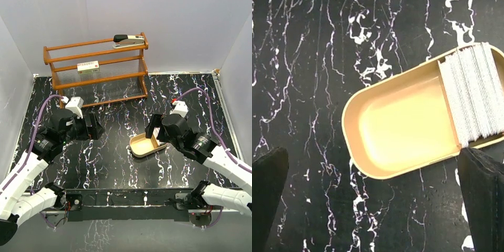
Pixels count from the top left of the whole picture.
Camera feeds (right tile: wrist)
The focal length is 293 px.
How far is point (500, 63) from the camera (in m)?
0.284
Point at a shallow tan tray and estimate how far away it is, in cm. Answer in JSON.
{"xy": [395, 127], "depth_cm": 35.3}
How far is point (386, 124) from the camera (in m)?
0.357
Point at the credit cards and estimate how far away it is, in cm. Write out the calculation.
Position in the image: (478, 93)
Edges: (462, 48), (486, 137)
Span in the image = √((486 - 462)² + (137 - 48)²) = 92 px
Real span ≈ 8.6 cm
Depth = focal length × real span / span in the image = 293 × 8.6 / 92 = 27.4 cm
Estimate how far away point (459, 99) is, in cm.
27.4
